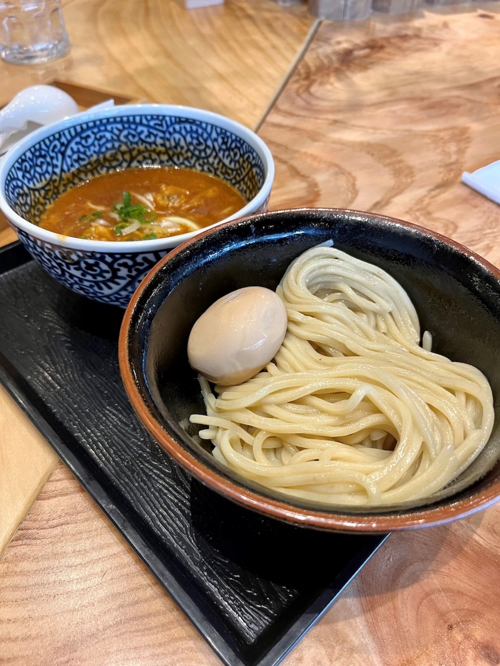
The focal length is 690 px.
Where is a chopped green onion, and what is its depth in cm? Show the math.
Location: (133, 210)
Edges: (114, 204), (155, 219)
Apparent size = √((155 - 114)² + (219 - 204)²) = 44 px
Actual size ≈ 2.8 cm
Depth = focal length · actual size / apparent size = 690 · 2.8 / 44 = 43.9 cm
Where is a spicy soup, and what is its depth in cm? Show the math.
Location: (142, 204)
Edges: (42, 214), (240, 194)
Apparent size = √((240 - 42)² + (214 - 194)²) = 199 px
Actual size ≈ 13.1 cm
Depth = focal length · actual size / apparent size = 690 · 13.1 / 199 = 45.4 cm
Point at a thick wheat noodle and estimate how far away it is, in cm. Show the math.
Location: (350, 395)
Edges: (201, 377), (492, 417)
Apparent size = √((492 - 201)² + (417 - 377)²) = 294 px
Actual size ≈ 14.4 cm
Depth = focal length · actual size / apparent size = 690 · 14.4 / 294 = 33.8 cm
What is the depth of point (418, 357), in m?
0.357
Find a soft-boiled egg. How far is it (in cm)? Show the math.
Location: (238, 335)
Edges: (198, 371), (278, 296)
Apparent size = √((278 - 198)² + (371 - 296)²) = 110 px
Actual size ≈ 5.4 cm
Depth = focal length · actual size / apparent size = 690 · 5.4 / 110 = 33.9 cm
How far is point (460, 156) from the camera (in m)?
0.576
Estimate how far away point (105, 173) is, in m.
0.483
